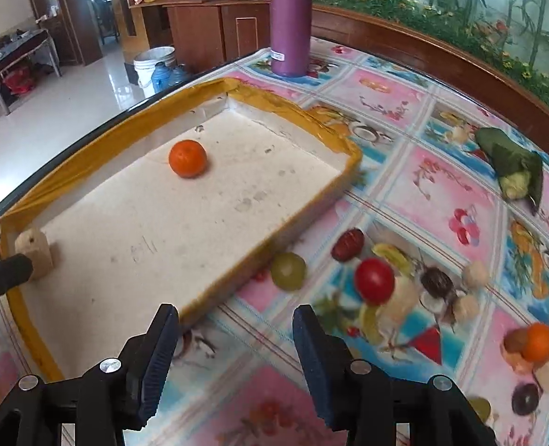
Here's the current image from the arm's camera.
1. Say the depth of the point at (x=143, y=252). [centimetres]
20.9 centimetres
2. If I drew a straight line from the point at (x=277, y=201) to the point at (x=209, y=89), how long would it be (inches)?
6.1 inches
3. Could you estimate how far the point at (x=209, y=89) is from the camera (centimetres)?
29.0 centimetres
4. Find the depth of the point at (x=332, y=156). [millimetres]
264 millimetres
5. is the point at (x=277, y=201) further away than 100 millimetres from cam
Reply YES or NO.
YES
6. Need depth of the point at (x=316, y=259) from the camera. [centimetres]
21.6 centimetres
